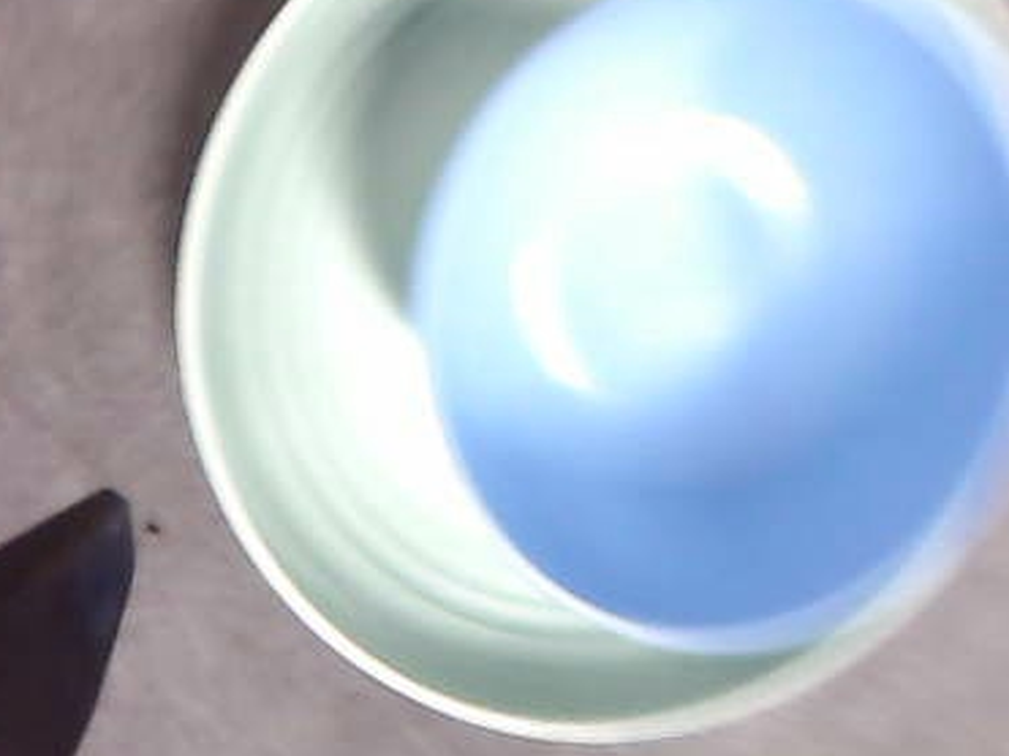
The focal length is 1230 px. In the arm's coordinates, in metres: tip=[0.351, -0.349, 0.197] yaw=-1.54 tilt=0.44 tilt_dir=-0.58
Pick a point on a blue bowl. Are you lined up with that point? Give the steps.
Blue bowl: at (746, 281)
Where the gripper would land: (415, 349)
Error right in the picture ≈ 0.080 m
Error up in the picture ≈ 0.014 m
Picture right, in the arm's axes = (cos(yaw), sin(yaw)) = (cos(-1.54), sin(-1.54)) = (0.031, -1.000)
Picture up, in the arm's axes = (-sin(yaw), cos(yaw)) = (1.000, 0.031)
Move = error right × picture right + error up × picture up = 0.080 × (0.031, -1.000) + 0.014 × (1.000, 0.031) = (0.016, -0.080) m
New position = tip + move = (0.351, -0.349) + (0.016, -0.080) = (0.367, -0.429) m
Length of the move = √(0.016² + (-0.080)²) = 0.082 m
Lined up (within 0.02 m)? 0.082 ≥ 0.02, so no
